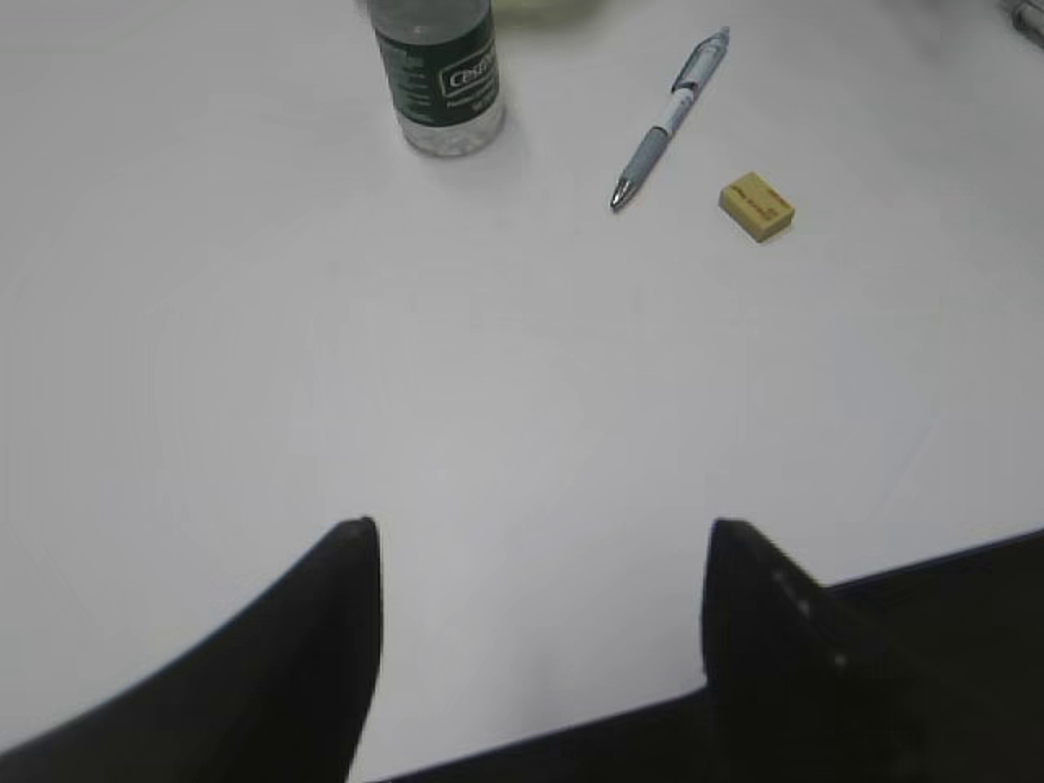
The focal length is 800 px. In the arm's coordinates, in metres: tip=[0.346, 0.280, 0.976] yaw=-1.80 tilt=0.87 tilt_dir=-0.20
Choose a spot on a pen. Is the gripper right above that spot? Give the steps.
Pen: pixel (708, 53)
Spot straight below the gripper: (550, 722)
Offset right in the image ≈ 0.092 m
Offset up in the image ≈ 0.346 m
Image right, in the arm's axes = (cos(yaw), sin(yaw)) = (cos(-1.80), sin(-1.80)) = (-0.227, -0.974)
Image up, in the arm's axes = (-sin(yaw), cos(yaw)) = (0.974, -0.227)
Move = offset right × image right + offset up × image up = 0.092 × (-0.227, -0.974) + 0.346 × (0.974, -0.227) = (0.316, -0.168) m
Target = tip + move = (0.346, 0.280) + (0.316, -0.168) = (0.662, 0.112) m
Distance to move = √(0.316² + (-0.168)²) = 0.358 m
Lined up (within 0.02 m)? 0.358 ≥ 0.02, so no
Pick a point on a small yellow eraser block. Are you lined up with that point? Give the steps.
Small yellow eraser block: pixel (752, 203)
Spot straight below the gripper: (550, 722)
Offset right in the image ≈ 0.103 m
Offset up in the image ≈ 0.237 m
Image right, in the arm's axes = (cos(yaw), sin(yaw)) = (cos(-1.80), sin(-1.80)) = (-0.227, -0.974)
Image up, in the arm's axes = (-sin(yaw), cos(yaw)) = (0.974, -0.227)
Move = offset right × image right + offset up × image up = 0.103 × (-0.227, -0.974) + 0.237 × (0.974, -0.227) = (0.207, -0.154) m
Target = tip + move = (0.346, 0.280) + (0.207, -0.154) = (0.553, 0.126) m
Distance to move = √(0.207² + (-0.154)²) = 0.258 m
Lined up (within 0.02 m)? 0.258 ≥ 0.02, so no
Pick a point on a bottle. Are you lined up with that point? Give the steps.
Bottle: pixel (436, 41)
Spot straight below the gripper: (550, 722)
Offset right in the image ≈ -0.050 m
Offset up in the image ≈ 0.280 m
Image right, in the arm's axes = (cos(yaw), sin(yaw)) = (cos(-1.80), sin(-1.80)) = (-0.227, -0.974)
Image up, in the arm's axes = (-sin(yaw), cos(yaw)) = (0.974, -0.227)
Move = offset right × image right + offset up × image up = -0.050 × (-0.227, -0.974) + 0.280 × (0.974, -0.227) = (0.284, -0.015) m
Target = tip + move = (0.346, 0.280) + (0.284, -0.015) = (0.630, 0.265) m
Distance to move = √(0.284² + (-0.015)²) = 0.284 m
Lined up (within 0.02 m)? 0.284 ≥ 0.02, so no
